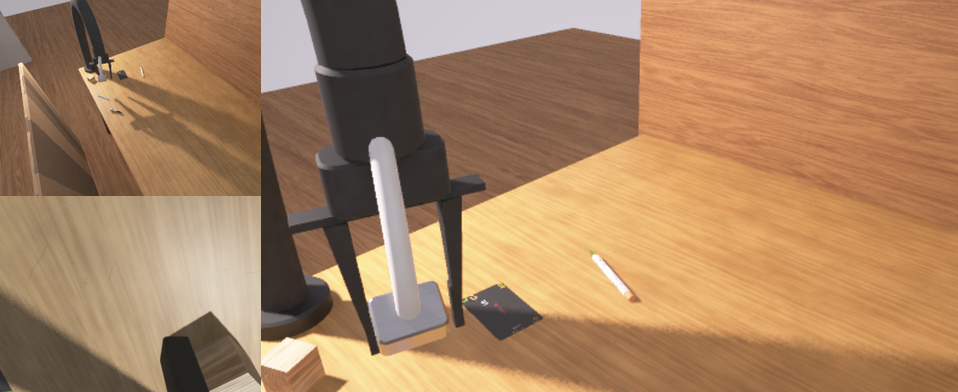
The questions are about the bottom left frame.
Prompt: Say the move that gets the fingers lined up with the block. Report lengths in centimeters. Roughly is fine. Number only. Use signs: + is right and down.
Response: [9, 9]

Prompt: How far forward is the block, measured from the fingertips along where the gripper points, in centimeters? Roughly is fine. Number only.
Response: 7

